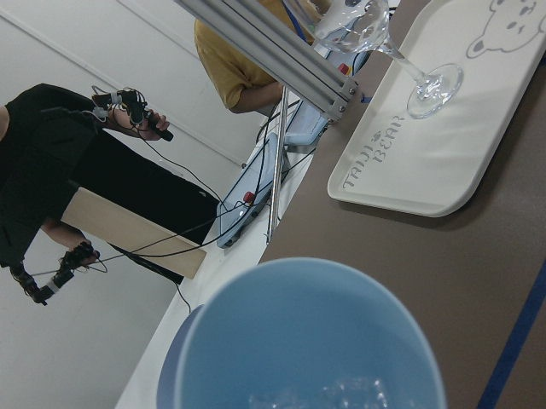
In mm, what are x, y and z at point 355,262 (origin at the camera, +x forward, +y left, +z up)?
(411, -85, -57)

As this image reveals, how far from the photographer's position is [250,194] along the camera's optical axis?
95.7cm

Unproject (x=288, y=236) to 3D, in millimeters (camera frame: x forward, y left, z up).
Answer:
(562, -22, -42)

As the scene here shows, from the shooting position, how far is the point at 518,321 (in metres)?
0.248

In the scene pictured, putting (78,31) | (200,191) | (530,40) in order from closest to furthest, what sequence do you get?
(530,40) < (200,191) < (78,31)

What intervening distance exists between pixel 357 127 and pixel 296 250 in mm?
180

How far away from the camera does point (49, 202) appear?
3.339 ft

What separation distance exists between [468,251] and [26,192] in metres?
1.038

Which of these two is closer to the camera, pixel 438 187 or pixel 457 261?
pixel 457 261

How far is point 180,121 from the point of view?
2318 millimetres

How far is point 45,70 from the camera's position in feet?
6.629

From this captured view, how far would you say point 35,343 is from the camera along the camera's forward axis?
213.1 cm

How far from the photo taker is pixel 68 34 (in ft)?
6.670

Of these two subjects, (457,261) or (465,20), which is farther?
(465,20)

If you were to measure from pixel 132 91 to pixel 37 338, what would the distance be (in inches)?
67.21

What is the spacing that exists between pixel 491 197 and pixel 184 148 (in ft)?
7.160

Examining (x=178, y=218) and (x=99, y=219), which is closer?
(x=99, y=219)

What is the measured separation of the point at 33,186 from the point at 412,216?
3.173ft

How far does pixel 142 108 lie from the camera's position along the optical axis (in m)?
1.132

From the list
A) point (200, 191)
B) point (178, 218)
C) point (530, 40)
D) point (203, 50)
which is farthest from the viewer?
point (200, 191)

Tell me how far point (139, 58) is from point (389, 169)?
209.6 centimetres

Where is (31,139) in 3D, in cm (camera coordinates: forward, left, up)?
(98.4, 60.0, 16.8)

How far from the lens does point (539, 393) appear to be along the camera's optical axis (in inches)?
8.64
